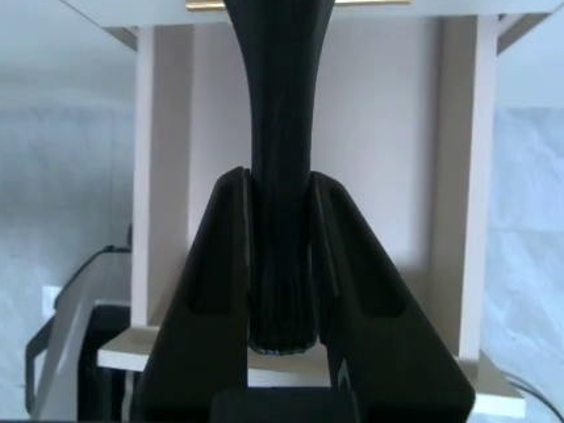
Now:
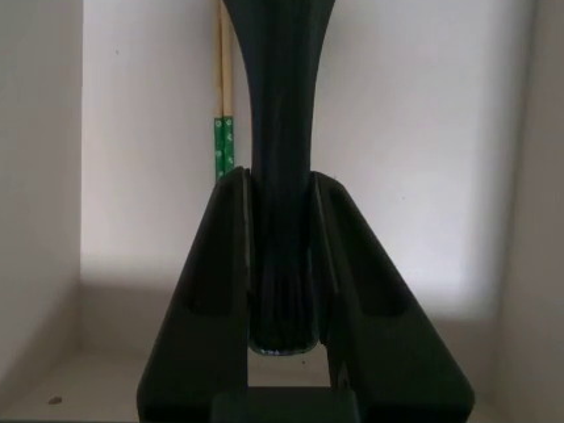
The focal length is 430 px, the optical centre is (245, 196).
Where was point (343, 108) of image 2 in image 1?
[341, 151]
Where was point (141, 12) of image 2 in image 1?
[226, 101]
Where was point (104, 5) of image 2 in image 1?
[205, 98]
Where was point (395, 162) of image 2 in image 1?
[371, 181]
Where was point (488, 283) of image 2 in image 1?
[426, 249]
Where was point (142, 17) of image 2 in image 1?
[226, 104]
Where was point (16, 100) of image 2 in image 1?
[171, 154]
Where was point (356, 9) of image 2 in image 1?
[346, 98]
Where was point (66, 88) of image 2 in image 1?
[186, 144]
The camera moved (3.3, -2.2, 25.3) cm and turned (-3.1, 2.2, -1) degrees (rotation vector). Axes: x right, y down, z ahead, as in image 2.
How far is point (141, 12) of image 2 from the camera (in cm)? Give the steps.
In image 1: (226, 101)
Lens distortion: small
Without the rotation = (226, 101) rotated by (3.1, -2.2, 1) degrees = (211, 76)
Disparity in x = 211 - 141 = 70 px
Pixels from centre = 211 - 245 = -34 px
Depth = (focal length * move right - pixels from centre * move ahead) / disparity = (430 * 3.3 - (-34) * 25.3) / 70 = (1419 - (-860.2)) / 70 = 2279.2 / 70 = 32.6 cm
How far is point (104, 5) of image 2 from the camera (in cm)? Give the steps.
In image 1: (205, 98)
Lens distortion: small
Without the rotation = (205, 98) rotated by (3.1, -2.2, 1) degrees = (190, 72)
Disparity in x = 190 - 104 = 86 px
Pixels from centre = 190 - 245 = -55 px
Depth = (focal length * move right - pixels from centre * move ahead) / disparity = (430 * 3.3 - (-55) * 25.3) / 86 = (1419 - (-1391.5)) / 86 = 2810.5 / 86 = 32.7 cm
